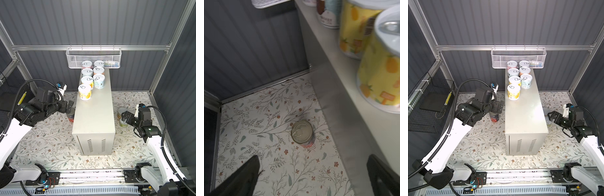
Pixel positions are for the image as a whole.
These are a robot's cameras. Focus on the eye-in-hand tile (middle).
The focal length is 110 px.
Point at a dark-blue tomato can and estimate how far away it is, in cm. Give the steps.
Pixel: (302, 133)
Endpoints: (291, 137), (313, 131)
Apparent size = √((313 − 291)² + (137 − 131)²) = 23 px
Actual size ≈ 7.3 cm
Depth = focal length × actual size ÷ apparent size = 110 × 7.3 ÷ 23 = 34.9 cm
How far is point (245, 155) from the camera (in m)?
0.452
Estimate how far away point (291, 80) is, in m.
0.605
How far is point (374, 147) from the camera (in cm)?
11.5
